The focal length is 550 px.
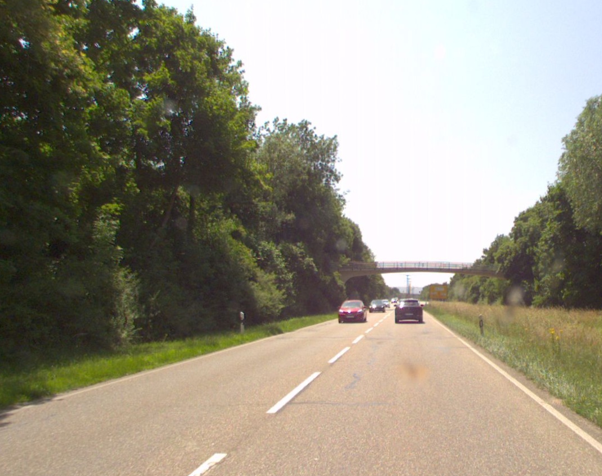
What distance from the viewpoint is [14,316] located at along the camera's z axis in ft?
52.1

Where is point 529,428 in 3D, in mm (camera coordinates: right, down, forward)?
(2624, 2161, 5759)

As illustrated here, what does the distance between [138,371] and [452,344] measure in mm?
9589

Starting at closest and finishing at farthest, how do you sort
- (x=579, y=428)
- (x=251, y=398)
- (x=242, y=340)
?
(x=579, y=428) < (x=251, y=398) < (x=242, y=340)

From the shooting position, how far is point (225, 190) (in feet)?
104

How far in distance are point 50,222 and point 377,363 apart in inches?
373

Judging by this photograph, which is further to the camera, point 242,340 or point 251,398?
point 242,340

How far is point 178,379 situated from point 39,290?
8167mm

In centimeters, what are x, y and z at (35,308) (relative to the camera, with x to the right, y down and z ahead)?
(-748, 210, 1745)

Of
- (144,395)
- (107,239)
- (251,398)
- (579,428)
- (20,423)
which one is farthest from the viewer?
(107,239)

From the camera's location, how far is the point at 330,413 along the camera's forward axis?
23.4 feet

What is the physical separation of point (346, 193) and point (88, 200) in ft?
132

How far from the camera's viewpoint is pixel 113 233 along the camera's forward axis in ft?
75.6

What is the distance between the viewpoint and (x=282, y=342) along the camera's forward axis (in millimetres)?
19681

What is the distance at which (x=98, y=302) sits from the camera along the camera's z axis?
21.3m

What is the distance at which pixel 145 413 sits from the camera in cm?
770

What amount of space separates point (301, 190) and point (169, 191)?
859 inches

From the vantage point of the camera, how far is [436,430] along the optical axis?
5906 millimetres

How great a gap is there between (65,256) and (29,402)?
13.9 meters

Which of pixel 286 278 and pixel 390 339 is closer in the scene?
pixel 390 339

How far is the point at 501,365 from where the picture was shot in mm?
11343

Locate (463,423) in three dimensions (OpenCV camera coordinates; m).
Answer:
(1.95, 2.19, 6.14)

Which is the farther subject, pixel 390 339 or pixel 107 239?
pixel 107 239
